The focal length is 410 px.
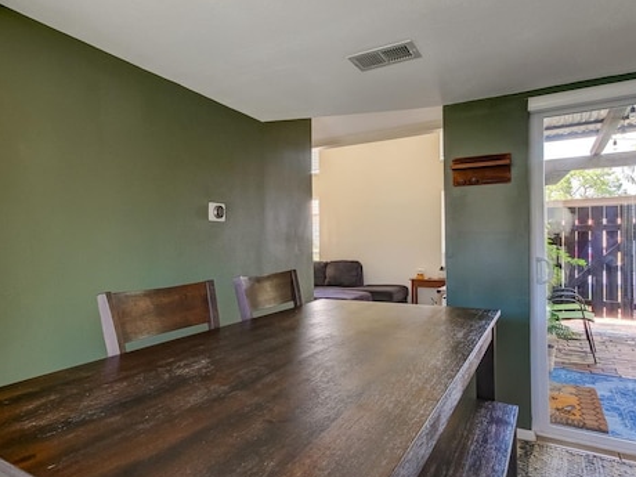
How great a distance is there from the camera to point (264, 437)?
28.1 inches

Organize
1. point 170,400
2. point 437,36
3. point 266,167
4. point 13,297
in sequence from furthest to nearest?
point 266,167, point 437,36, point 13,297, point 170,400

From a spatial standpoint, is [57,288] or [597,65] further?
[597,65]

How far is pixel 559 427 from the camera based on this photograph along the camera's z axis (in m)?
2.67

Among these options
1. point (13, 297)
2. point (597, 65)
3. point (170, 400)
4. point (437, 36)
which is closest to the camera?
point (170, 400)

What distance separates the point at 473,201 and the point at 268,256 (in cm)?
156

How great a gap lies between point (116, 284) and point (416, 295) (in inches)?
176

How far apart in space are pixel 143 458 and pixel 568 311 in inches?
112

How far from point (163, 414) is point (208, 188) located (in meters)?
2.01

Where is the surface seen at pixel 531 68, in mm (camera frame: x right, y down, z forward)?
(1146, -922, 2310)

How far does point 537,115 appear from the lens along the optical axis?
273cm

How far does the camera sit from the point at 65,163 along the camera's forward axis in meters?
1.79

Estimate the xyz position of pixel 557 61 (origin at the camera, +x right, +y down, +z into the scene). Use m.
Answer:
(1.24, -0.92, 2.23)

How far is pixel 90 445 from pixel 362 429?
0.47 metres

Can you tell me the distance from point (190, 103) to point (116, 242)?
101cm

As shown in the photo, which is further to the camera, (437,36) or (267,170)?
(267,170)

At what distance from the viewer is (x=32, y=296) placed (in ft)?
5.40

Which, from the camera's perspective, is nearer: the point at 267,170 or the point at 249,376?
the point at 249,376

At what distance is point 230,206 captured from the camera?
2.84m

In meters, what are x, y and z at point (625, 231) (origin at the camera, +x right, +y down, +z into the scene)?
(1.80, -0.04, 2.56)

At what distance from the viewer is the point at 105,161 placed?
6.46 feet

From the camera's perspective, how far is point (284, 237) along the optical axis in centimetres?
348

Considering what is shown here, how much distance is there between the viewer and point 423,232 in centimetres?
587
